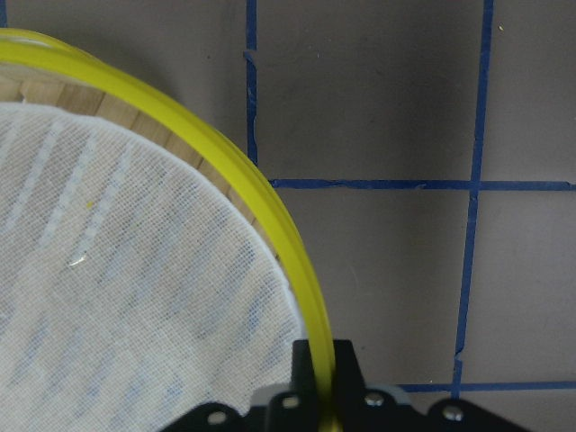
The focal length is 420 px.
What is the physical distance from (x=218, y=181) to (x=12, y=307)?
0.100 metres

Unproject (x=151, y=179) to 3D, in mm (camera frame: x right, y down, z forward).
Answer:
(-52, -12, 153)

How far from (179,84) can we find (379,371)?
38.4 cm

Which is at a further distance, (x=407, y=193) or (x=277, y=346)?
(x=407, y=193)

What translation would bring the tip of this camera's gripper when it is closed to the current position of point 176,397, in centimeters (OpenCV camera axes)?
(-5.8, 1.4, 0.7)

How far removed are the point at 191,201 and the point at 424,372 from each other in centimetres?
42.6

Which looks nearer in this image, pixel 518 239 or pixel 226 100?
pixel 226 100

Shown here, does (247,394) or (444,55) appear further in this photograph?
(444,55)

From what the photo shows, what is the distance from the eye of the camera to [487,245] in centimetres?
46.0

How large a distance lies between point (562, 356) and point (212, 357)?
488 mm

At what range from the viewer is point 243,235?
0.503 feet

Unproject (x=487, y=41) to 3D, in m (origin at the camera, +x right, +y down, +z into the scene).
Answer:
(0.197, -0.175, 0.422)

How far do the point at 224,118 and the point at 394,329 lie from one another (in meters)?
0.299

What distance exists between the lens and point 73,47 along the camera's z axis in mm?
407

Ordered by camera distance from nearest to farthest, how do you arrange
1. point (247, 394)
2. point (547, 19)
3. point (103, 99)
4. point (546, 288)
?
1. point (103, 99)
2. point (247, 394)
3. point (547, 19)
4. point (546, 288)

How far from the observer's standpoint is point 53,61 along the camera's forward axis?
0.119 metres

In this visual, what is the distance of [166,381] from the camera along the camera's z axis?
0.167m

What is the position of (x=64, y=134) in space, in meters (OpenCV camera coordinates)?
(-0.082, -0.028, 0.149)

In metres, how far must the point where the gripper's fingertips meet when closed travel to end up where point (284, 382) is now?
0.015

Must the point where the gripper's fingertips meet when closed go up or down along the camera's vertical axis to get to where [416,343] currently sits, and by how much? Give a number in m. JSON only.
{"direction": "down", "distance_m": 0.089}

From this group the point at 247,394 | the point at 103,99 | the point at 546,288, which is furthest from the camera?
the point at 546,288

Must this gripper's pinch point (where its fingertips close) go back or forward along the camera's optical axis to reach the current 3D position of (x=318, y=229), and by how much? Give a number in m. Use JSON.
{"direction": "forward", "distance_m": 0.290}

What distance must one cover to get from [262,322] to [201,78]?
0.324 m

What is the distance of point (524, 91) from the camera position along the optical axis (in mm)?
432

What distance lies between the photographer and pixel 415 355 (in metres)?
0.480

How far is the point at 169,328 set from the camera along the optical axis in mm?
166

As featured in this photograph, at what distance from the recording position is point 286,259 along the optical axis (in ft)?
0.424
